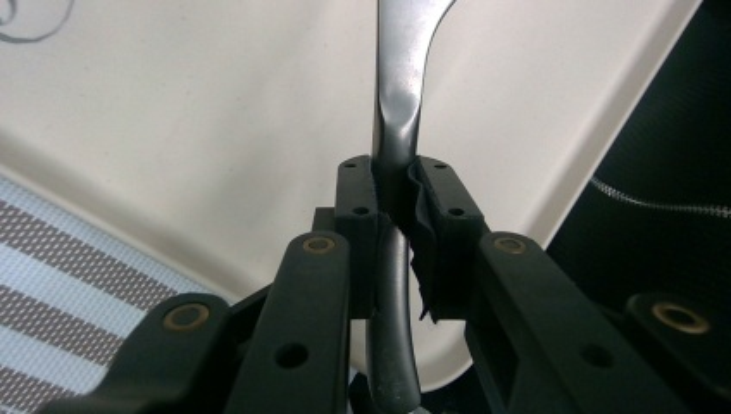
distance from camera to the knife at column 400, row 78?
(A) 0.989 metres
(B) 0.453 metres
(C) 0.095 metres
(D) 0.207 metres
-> C
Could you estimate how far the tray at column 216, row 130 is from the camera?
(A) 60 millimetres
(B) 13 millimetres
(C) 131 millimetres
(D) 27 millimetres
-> C
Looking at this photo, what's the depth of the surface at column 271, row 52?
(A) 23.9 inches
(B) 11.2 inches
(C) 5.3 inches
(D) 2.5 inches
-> C
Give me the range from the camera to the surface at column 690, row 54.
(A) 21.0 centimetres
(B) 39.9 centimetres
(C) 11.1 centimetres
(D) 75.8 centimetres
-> A
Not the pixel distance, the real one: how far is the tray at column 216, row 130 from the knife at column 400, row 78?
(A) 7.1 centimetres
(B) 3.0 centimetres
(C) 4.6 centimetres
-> A
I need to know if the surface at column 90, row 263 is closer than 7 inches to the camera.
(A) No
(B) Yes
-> B
